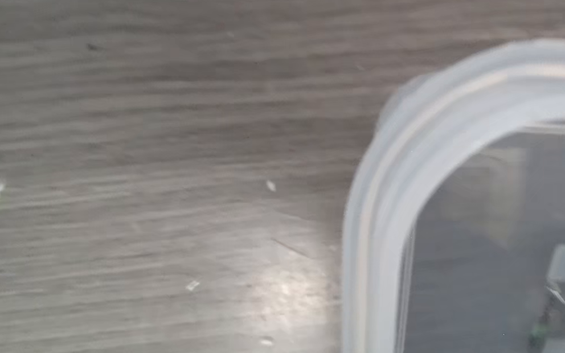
From the camera, how far is the point at <189, 50>? Tell me briefly.
Answer: 10.9 cm or so.
depth from camera for the point at <100, 335>
Tell me briefly.
Answer: Its depth is about 13.7 cm.
I'd like the distance from the camera to the point at <544, 284>. Tell me briefly.
Answer: Maybe 12.0 cm.
please estimate depth for the point at <91, 79>
Tell me briefly.
Answer: It's roughly 11.3 cm from the lens.
